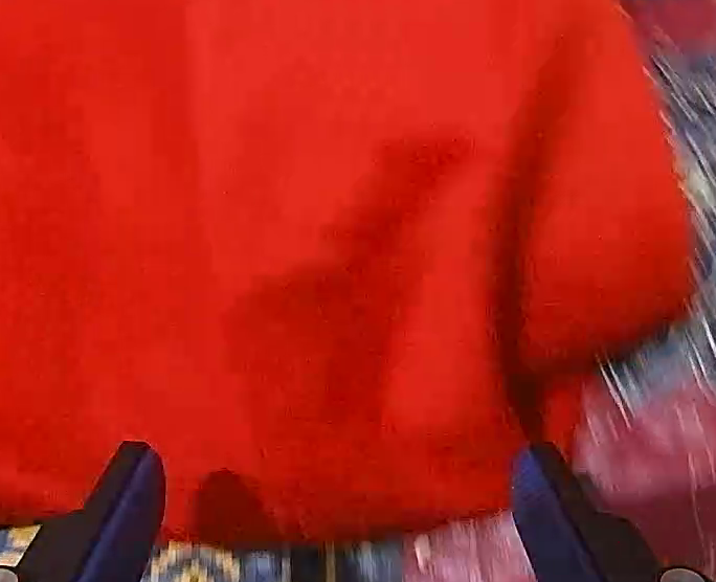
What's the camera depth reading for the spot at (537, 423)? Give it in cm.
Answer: 13.8 cm
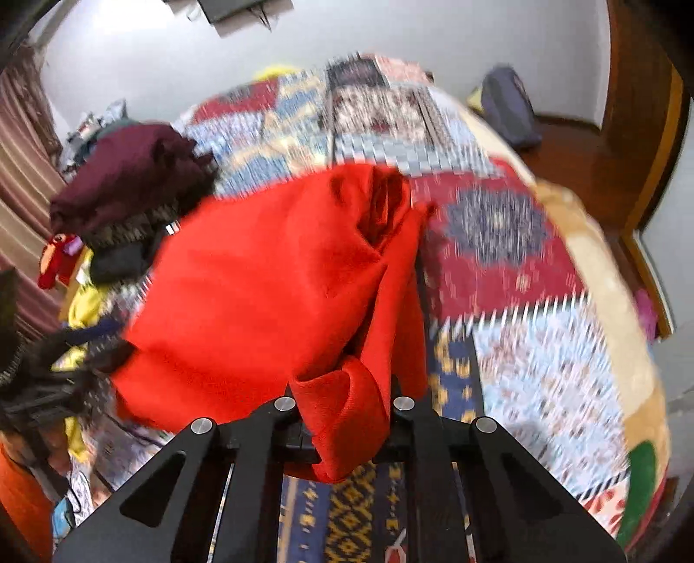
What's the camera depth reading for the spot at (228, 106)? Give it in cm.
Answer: 53.4 cm
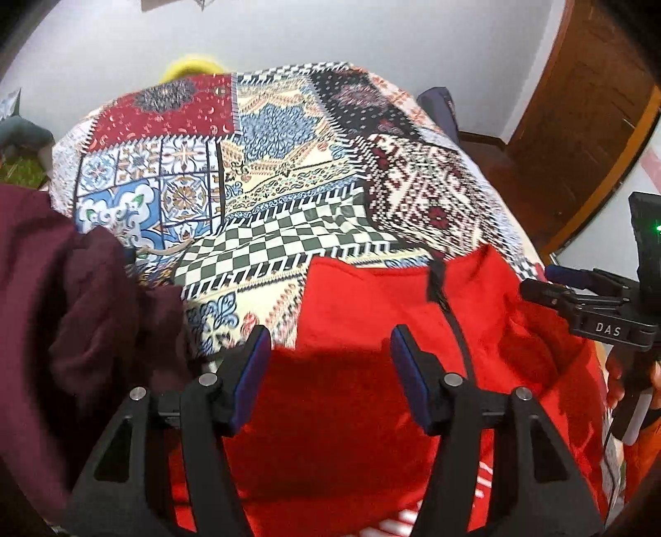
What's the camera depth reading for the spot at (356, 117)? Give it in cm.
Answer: 29.2 cm
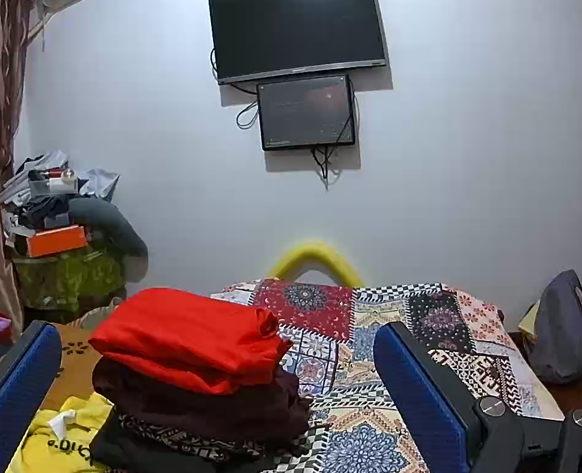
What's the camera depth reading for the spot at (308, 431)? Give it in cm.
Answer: 54.2 cm
